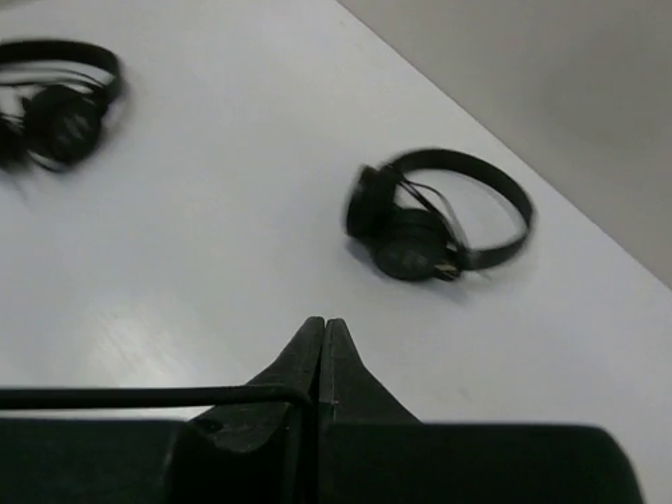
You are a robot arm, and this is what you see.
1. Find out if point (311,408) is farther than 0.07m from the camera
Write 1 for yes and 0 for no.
1
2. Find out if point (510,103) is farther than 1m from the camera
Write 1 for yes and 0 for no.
0
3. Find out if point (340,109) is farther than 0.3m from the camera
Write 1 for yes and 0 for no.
1
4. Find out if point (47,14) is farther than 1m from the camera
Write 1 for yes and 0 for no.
0
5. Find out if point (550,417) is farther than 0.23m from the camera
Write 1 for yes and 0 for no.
1
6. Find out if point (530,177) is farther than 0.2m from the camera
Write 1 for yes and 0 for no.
1
